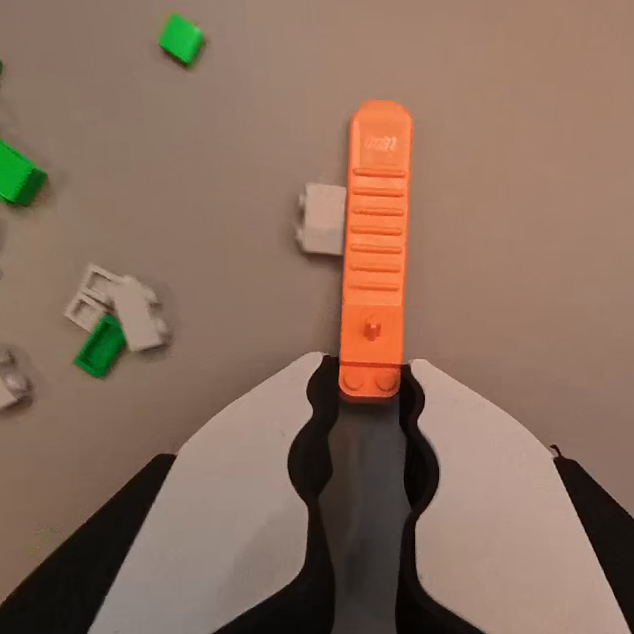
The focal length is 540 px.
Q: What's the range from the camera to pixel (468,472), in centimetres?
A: The depth is 8.6 cm.
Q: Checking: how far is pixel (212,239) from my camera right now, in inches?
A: That's 5.8 in.
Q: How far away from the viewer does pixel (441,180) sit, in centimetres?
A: Roughly 14.5 cm.
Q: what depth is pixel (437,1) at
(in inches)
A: Roughly 5.6 in from the viewpoint.
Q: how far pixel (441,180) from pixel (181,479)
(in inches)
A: Around 4.0 in.
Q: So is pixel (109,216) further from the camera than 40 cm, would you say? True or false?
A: false
